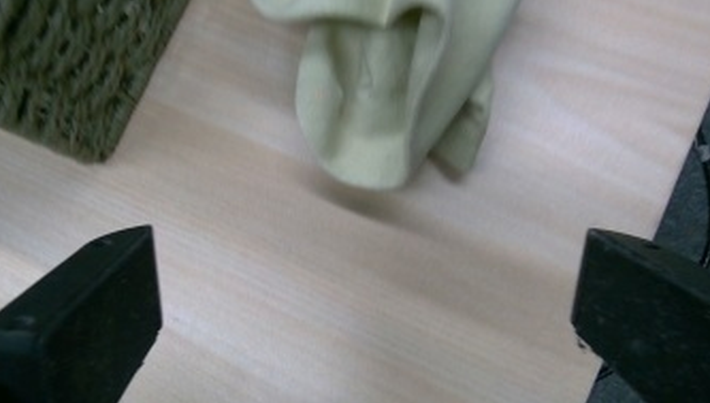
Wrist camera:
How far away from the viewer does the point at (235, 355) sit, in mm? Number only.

175

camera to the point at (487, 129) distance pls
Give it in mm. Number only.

178

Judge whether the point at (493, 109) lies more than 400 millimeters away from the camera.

No

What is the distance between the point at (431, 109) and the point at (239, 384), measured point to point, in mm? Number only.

124

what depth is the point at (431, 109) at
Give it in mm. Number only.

157

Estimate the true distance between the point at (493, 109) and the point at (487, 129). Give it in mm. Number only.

8

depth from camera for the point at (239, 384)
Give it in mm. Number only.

173

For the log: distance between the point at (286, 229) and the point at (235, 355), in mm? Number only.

53

